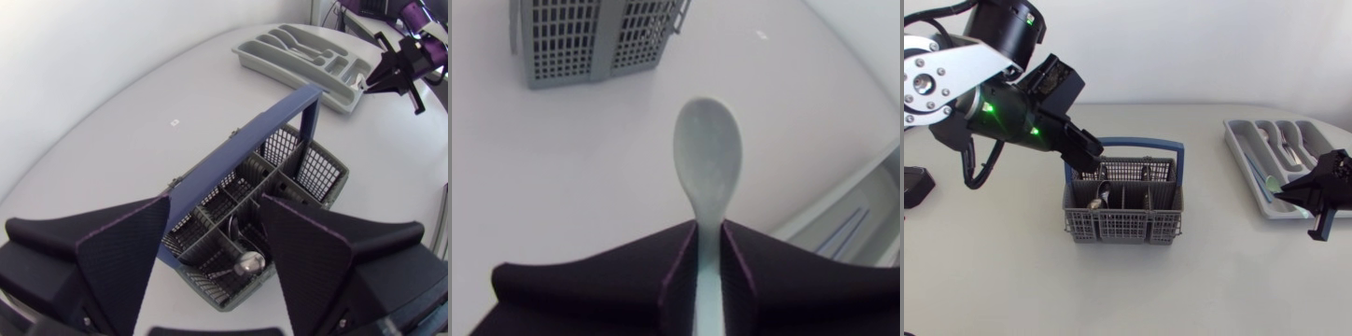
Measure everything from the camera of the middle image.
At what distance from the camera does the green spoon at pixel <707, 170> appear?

9.6 cm.

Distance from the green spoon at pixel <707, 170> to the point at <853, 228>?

27.5 cm.

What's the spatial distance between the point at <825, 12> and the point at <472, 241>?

75.0 cm.

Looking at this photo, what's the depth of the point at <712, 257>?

9.9 cm.

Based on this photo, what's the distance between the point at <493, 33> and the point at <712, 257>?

34.1 cm.

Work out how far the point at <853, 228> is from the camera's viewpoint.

28.3 cm.

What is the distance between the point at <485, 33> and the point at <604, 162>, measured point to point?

22.8 cm.

